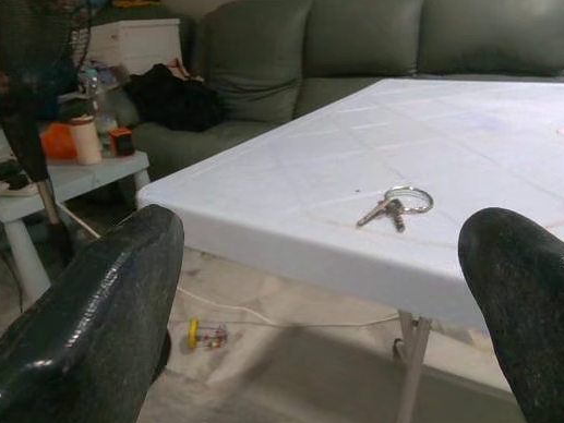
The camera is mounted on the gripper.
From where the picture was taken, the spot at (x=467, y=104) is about 736 millimetres away.
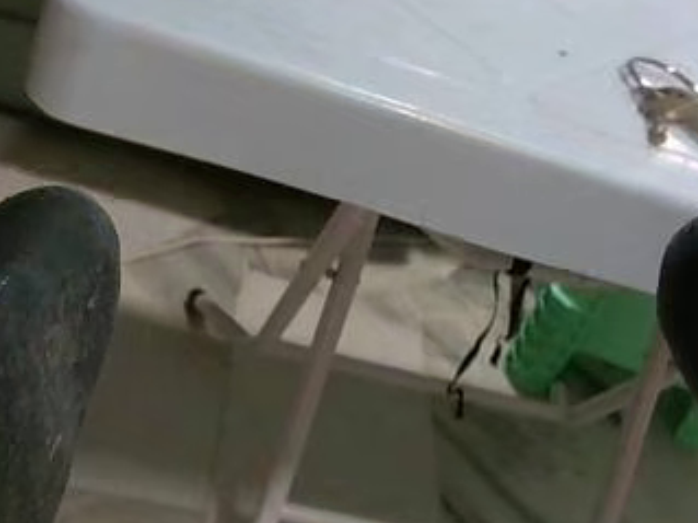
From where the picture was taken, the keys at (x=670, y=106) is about 379 millimetres away.
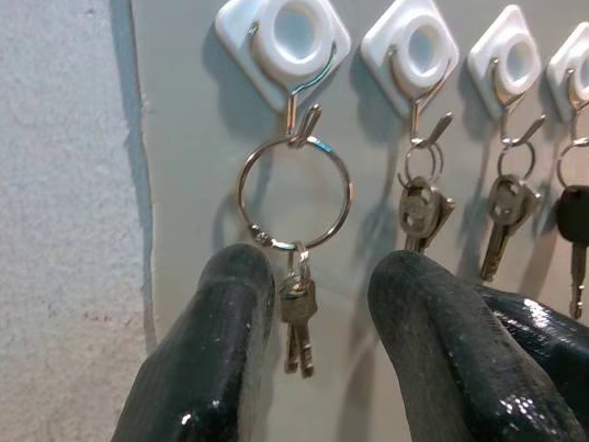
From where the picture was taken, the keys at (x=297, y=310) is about 165 millimetres away.
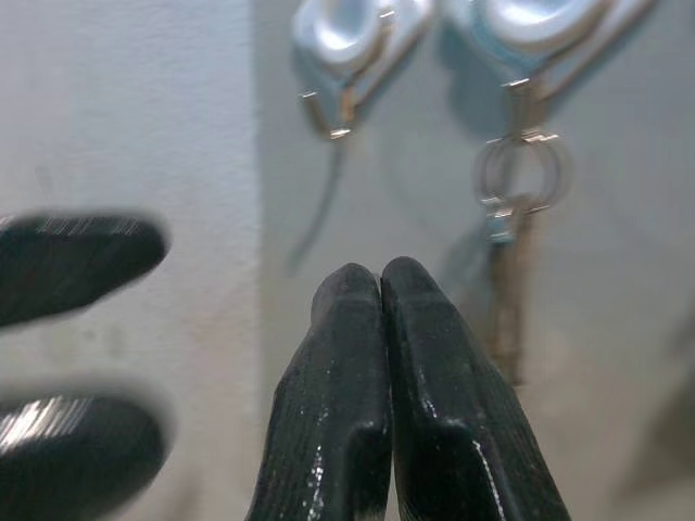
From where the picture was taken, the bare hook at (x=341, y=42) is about 135 millimetres away.
